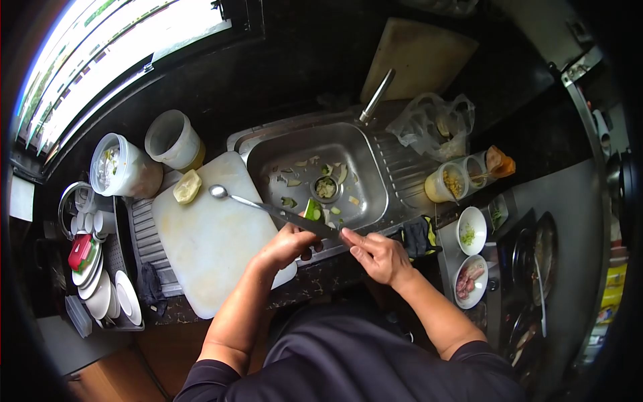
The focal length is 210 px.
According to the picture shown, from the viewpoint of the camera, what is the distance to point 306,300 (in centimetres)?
52.6

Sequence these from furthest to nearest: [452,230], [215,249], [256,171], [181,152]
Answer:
[256,171]
[452,230]
[215,249]
[181,152]

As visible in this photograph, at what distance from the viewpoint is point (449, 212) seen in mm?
620

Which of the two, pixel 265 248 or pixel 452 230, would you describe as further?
pixel 452 230

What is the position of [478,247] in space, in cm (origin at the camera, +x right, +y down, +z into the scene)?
(52.4, 16.0, 52.9)

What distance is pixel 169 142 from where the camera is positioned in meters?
0.481

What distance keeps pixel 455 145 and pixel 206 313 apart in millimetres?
924

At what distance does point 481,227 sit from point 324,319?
0.586 metres

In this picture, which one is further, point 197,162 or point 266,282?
point 197,162

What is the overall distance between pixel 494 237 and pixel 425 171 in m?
0.341

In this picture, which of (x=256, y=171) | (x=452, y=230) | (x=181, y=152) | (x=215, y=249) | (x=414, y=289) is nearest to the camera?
(x=414, y=289)

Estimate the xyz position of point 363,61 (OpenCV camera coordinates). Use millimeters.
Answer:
(120, -407, 495)

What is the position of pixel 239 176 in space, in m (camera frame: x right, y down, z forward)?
(-0.224, -0.065, 0.526)

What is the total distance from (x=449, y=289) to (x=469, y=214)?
0.853ft

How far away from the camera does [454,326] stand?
0.945 ft

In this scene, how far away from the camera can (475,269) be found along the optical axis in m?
0.519

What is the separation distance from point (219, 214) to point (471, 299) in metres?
0.820

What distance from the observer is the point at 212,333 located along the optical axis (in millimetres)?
299

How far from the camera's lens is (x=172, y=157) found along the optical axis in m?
0.405

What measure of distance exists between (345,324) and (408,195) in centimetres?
46.3

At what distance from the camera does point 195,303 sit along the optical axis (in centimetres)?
44.4

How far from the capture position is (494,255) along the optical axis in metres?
0.479
